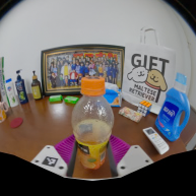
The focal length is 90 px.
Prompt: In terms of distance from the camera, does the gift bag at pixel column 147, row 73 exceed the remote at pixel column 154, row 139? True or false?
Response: True.

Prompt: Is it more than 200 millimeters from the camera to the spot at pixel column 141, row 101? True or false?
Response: True.

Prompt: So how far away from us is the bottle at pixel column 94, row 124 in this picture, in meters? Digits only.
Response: 0.090

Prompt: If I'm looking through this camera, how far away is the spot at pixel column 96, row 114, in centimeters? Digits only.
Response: 9.0

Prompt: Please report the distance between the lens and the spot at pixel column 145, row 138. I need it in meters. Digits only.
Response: 0.253

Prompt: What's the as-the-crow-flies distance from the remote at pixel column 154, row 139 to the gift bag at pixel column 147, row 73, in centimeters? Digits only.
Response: 30.8

